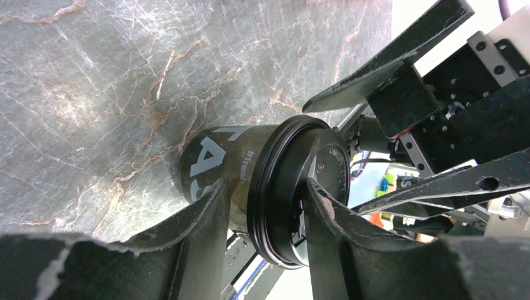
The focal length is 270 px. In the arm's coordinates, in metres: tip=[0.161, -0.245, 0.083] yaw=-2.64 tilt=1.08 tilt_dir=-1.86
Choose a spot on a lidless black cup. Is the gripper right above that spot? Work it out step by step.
Lidless black cup: at (221, 151)
Going straight down, the gripper lands at: (197, 167)
Offset right in the picture ≈ 0.001 m
Offset up in the picture ≈ 0.014 m
Picture right, in the arm's axes = (cos(yaw), sin(yaw)) = (cos(-2.64), sin(-2.64)) = (-0.877, -0.481)
Picture up, in the arm's axes = (-sin(yaw), cos(yaw)) = (0.481, -0.877)
Move = offset right * picture right + offset up * picture up = 0.001 * (-0.877, -0.481) + 0.014 * (0.481, -0.877) = (0.006, -0.013) m
New position = tip + move = (0.161, -0.245) + (0.006, -0.013) = (0.167, -0.258) m
Length of the move = sqrt(0.006^2 + (-0.013)^2) = 0.014 m
Lined up (within 0.02 m)? 0.014 < 0.02, so yes
